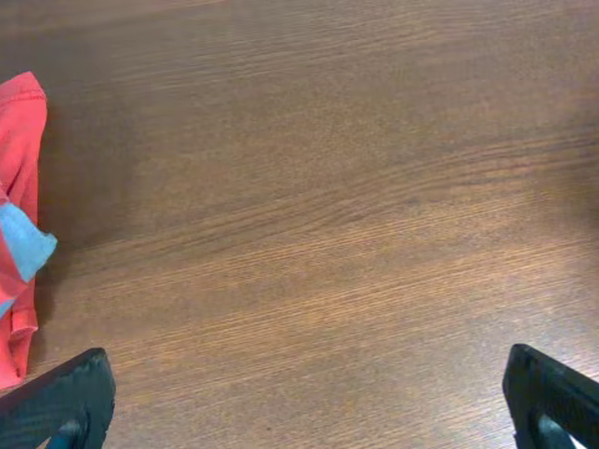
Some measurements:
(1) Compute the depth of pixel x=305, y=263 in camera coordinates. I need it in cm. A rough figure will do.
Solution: Roughly 33 centimetres from the viewpoint.
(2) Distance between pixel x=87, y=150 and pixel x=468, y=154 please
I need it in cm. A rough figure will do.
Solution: Somewhere around 34 centimetres.
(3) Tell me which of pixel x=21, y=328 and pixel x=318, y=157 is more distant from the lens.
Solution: The farther one is pixel x=318, y=157.
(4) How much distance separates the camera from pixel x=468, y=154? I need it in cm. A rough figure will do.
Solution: Maybe 37 centimetres.
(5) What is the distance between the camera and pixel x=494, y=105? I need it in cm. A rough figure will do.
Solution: Maybe 39 centimetres.
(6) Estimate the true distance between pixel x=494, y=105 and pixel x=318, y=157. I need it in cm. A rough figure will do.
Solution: Just about 18 centimetres.
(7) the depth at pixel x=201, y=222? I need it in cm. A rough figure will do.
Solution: The depth is 34 centimetres.
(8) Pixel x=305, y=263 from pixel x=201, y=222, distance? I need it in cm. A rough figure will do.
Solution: The distance is about 9 centimetres.
